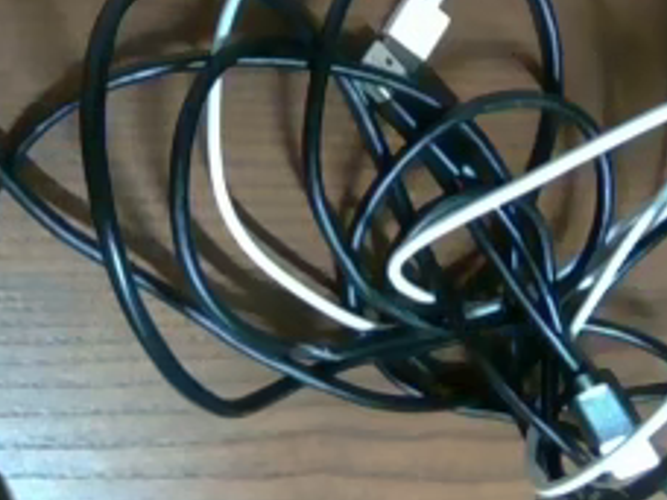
- In this image, is the spot at pixel (165, 144) over 20 inches away from the camera?
- No.
- Distance of the spot at pixel (454, 168) from camera < 7.3 inches?
- No.
- In this image, is the spot at pixel (54, 276) over 4 inches away from the camera?
- Yes.
- How much distance separates the camera from the spot at pixel (539, 302)?
- 10.6 inches.
- Depth reading at the spot at pixel (317, 103)?
- 9.6 inches.
- Give me the range from the camera to the spot at pixel (244, 235).
- 9.5 inches.
- What is the depth value of the spot at pixel (457, 171)?
- 10.3 inches.
